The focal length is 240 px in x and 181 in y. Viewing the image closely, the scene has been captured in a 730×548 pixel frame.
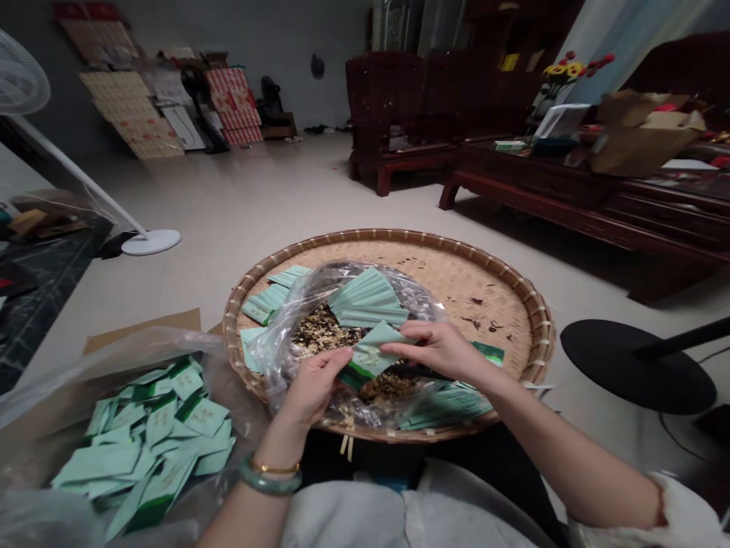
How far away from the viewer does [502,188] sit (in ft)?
4.731

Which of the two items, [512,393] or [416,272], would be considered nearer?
[512,393]

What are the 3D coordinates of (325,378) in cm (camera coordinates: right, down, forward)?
(-4.7, 16.2, 27.4)

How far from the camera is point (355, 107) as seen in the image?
6.312 feet

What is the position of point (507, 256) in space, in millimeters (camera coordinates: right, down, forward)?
(877, -147, 1549)

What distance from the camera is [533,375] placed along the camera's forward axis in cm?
38.3

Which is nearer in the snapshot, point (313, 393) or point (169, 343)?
point (313, 393)

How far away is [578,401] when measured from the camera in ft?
2.648

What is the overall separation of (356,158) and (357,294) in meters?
2.236

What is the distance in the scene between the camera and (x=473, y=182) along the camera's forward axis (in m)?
1.590

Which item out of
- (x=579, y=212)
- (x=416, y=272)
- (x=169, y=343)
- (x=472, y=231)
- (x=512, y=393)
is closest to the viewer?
(x=512, y=393)

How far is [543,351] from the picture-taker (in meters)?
0.420

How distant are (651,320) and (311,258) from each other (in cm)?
142.8

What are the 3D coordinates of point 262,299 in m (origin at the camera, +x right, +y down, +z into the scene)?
(-0.250, 0.083, 0.556)

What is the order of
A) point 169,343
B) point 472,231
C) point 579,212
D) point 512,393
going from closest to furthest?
point 512,393
point 169,343
point 579,212
point 472,231

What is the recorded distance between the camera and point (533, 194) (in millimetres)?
1320

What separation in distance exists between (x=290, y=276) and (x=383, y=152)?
167.3cm

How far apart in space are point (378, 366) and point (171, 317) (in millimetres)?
658

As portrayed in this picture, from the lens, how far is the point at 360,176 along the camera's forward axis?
2295mm

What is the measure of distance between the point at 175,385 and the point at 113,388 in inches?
7.89

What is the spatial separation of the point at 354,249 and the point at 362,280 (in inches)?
14.08

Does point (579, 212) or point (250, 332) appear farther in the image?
point (579, 212)

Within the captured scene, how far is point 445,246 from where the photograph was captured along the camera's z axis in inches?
28.50
